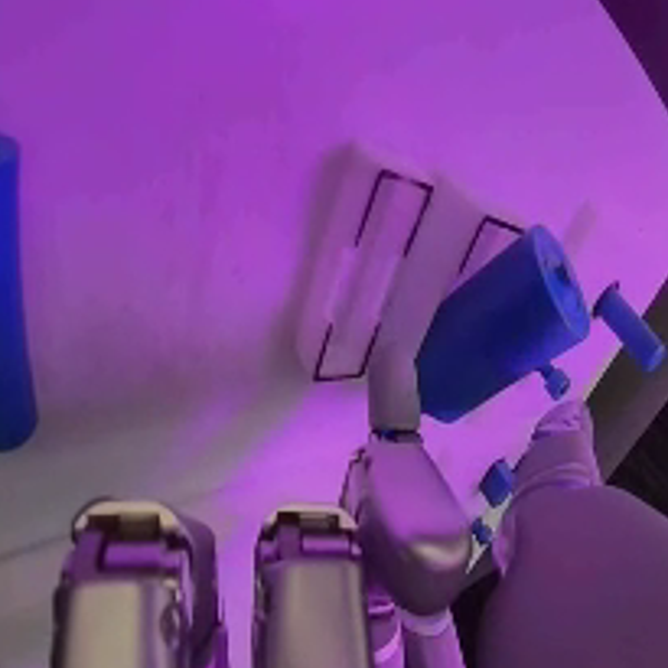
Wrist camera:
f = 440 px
Operator: Tell me the distance from the camera to the point at (167, 128).
Robot: 3.7 inches.
Operator: Compare the point at (268, 444) with the blue peg located at (503, 324): which one is closer to the camera?
Robot: The blue peg located at (503, 324).
Operator: Distance between the point at (353, 356) and the blue peg located at (503, 324) please
Robot: 1.9 inches.
Operator: Could you estimate how far the point at (663, 37) is from the camera?
Robot: 5.5 inches.
Operator: Depth estimate for the point at (249, 392), please.
Robot: 5.6 inches.
Operator: Can you tell how far the point at (441, 307) is from the camera?
Robot: 5.6 inches.
Operator: the point at (353, 356) or the point at (431, 122) nearer to camera
Robot: The point at (431, 122).
